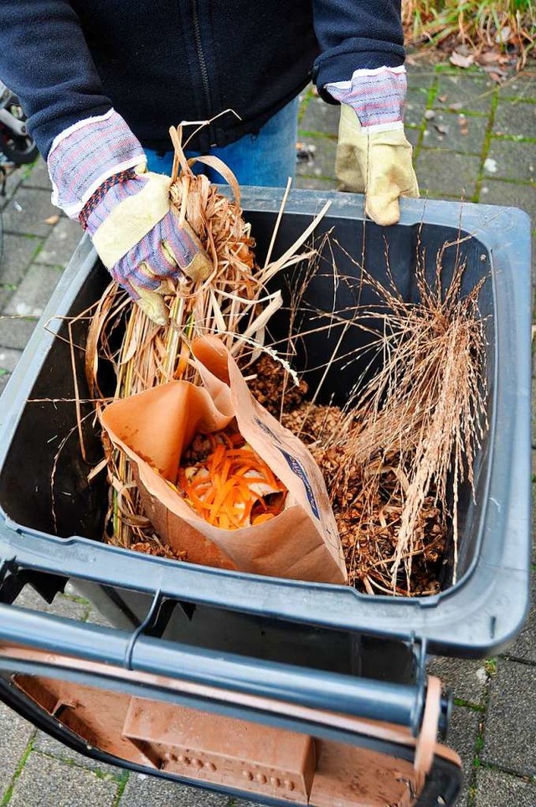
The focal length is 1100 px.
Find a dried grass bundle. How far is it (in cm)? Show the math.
Position in the image: (189, 316)
Edges: (109, 537), (236, 182)
Size in the image = sqrt((236 - 109)^2 + (537 - 182)^2) = 377 px
Real size ≈ 41.9 cm
Distance = focal length * real size / size in the image = 1100 * 41.9 / 377 = 122.3 cm
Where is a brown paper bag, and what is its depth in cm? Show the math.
Position in the image: (275, 444)
Edges: (147, 390), (330, 581)
Size in the image = sqrt((330 - 147)^2 + (581 - 390)^2) = 265 px
Real size ≈ 26.4 cm
Distance = focal length * real size / size in the image = 1100 * 26.4 / 265 = 109.6 cm
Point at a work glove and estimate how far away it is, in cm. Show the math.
Position in the image: (124, 210)
Edges: (72, 126), (167, 319)
Size in the image = sqrt((167 - 72)^2 + (319 - 126)^2) = 215 px
Real size ≈ 22.3 cm
Distance = focal length * real size / size in the image = 1100 * 22.3 / 215 = 114.1 cm
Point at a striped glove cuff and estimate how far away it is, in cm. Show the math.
Position in the image: (90, 159)
Edges: (52, 201), (126, 123)
Size in the image = sqrt((126 - 52)^2 + (201 - 123)^2) = 108 px
Real size ≈ 11.1 cm
Distance = focal length * real size / size in the image = 1100 * 11.1 / 108 = 113.1 cm
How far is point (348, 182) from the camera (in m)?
1.299
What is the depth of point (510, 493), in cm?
97.7
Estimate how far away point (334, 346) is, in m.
1.355
